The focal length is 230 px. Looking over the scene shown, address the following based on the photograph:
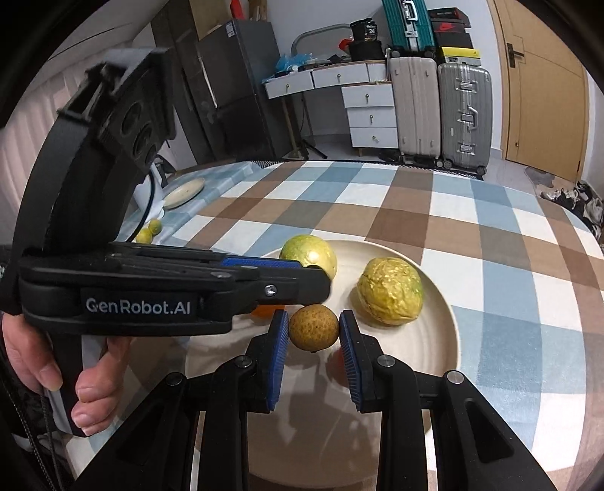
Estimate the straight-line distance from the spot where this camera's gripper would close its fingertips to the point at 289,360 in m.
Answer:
0.06

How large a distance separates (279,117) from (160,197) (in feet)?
4.61

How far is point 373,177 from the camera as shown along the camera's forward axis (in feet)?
1.17

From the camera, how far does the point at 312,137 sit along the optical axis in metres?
2.07

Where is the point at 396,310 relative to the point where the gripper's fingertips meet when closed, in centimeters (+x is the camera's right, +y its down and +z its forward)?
(5.2, -0.5, 1.1)

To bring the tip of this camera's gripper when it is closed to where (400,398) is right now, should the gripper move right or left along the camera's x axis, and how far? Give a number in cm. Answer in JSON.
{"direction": "right", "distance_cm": 2.5}

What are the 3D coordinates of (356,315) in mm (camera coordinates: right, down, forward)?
(35, 43, 179)

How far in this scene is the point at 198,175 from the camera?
983 mm

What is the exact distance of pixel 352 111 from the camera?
1365 mm

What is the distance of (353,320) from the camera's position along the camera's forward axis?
0.351ft

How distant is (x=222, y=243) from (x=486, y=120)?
1583 millimetres

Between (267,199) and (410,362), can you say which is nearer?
(410,362)

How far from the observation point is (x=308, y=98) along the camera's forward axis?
5.903ft

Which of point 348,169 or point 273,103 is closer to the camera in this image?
point 348,169

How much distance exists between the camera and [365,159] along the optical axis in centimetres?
161.2

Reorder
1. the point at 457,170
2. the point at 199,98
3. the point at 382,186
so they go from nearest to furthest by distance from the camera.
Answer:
1. the point at 382,186
2. the point at 457,170
3. the point at 199,98

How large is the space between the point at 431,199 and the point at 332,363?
0.836ft

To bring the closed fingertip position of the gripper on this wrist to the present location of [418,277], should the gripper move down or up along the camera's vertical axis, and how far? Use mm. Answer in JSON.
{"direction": "up", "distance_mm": 26}

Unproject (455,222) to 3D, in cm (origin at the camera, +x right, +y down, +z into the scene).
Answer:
(17.2, -4.7, 23.9)

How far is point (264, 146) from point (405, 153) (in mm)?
1210

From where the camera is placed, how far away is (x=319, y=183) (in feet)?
1.24

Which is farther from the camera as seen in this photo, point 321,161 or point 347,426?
point 321,161

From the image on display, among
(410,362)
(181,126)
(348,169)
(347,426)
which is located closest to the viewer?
(347,426)

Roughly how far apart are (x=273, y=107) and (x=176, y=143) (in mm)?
1685

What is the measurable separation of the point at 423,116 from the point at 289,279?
1569 millimetres

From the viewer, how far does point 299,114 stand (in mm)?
1931

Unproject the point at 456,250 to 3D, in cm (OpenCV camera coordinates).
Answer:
(15.1, -1.1, 20.9)
